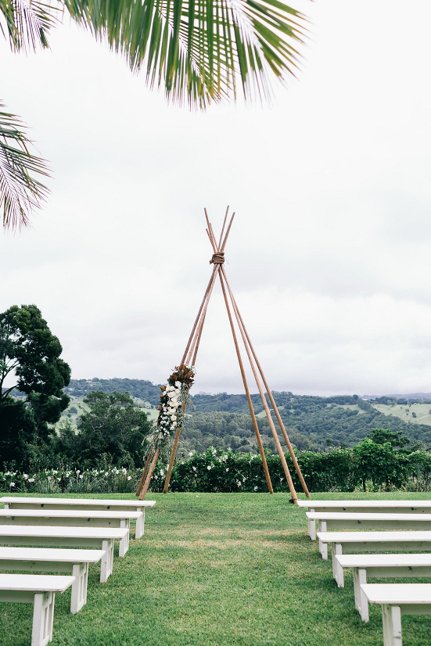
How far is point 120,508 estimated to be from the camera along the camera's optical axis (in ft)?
18.0

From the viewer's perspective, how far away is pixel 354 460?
30.2 feet

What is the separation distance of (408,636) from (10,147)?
5228 millimetres

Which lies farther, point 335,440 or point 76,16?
point 335,440

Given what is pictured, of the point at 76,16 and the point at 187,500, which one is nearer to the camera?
the point at 76,16

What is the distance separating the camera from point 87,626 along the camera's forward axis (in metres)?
3.00

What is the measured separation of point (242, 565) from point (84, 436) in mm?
15973

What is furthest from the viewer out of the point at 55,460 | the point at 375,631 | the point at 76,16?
the point at 55,460

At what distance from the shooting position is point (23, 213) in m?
4.84

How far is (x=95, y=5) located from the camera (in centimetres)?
221

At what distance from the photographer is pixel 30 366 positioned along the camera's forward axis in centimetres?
1833

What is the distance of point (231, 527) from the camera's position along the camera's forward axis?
5.79m

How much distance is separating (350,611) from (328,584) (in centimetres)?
54

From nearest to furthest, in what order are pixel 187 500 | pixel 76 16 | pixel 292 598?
pixel 76 16
pixel 292 598
pixel 187 500

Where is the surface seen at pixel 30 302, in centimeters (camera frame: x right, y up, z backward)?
(-815, 91, -1888)

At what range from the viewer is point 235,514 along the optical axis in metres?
6.53

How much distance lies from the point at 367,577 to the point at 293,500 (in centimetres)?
359

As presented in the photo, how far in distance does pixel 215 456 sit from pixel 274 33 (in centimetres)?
825

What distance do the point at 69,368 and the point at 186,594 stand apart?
1679 cm

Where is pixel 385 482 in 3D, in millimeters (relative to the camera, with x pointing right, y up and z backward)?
(3603, -3379, -9229)

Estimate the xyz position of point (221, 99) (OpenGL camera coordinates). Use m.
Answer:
(0.05, 1.64, -3.13)

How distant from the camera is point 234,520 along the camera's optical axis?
20.3ft
